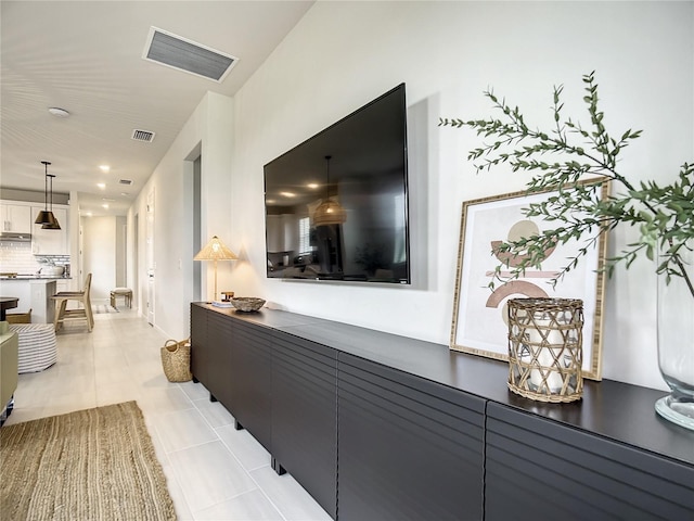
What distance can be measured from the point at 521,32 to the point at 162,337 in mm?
5676

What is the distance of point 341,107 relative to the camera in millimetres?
2125

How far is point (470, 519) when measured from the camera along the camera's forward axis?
0.88 metres

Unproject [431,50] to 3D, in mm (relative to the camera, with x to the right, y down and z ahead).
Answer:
(367, -915, 1569)

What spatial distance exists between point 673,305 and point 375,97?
158 centimetres

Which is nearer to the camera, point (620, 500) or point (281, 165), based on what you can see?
point (620, 500)

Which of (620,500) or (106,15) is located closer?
(620,500)

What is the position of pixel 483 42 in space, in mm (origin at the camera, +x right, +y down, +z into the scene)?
(515, -823, 1361)

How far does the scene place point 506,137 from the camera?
1.26 metres

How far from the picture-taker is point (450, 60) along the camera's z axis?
4.86ft

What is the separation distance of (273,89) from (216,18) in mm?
595

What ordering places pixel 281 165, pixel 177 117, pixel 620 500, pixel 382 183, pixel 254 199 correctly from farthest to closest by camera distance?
pixel 177 117, pixel 254 199, pixel 281 165, pixel 382 183, pixel 620 500

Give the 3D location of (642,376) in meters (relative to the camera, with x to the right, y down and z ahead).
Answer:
(0.78, 0.31, 0.95)

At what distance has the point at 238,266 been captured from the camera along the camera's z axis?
3586 millimetres

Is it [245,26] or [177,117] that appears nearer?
[245,26]

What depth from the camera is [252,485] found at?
5.74ft

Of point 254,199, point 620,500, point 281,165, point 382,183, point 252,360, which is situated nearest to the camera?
point 620,500

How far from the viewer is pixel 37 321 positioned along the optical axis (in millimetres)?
5148

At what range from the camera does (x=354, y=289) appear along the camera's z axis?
2.00 meters

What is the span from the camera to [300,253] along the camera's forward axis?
2.27 m

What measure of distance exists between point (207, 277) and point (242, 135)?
1455 millimetres

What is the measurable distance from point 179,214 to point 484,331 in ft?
14.6

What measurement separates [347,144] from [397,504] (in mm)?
1508
